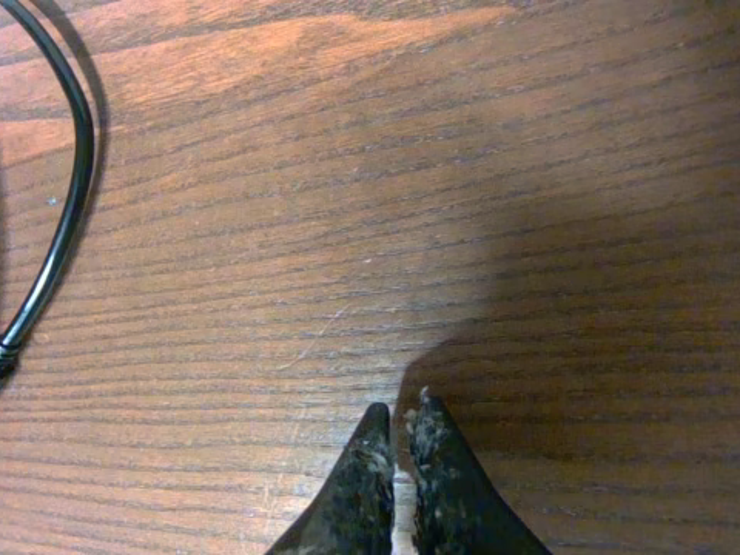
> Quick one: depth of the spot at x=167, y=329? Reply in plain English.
The range from the camera to the spot at x=167, y=329 is 12.7 cm.
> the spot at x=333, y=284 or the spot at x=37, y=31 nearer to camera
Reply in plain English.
When the spot at x=333, y=284 and the spot at x=37, y=31 are compared by distance to the camera, the closer is the spot at x=333, y=284.
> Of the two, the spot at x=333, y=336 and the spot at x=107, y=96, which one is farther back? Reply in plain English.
Comparing how far the spot at x=333, y=336 and the spot at x=107, y=96 are from the camera, the farther is the spot at x=107, y=96.
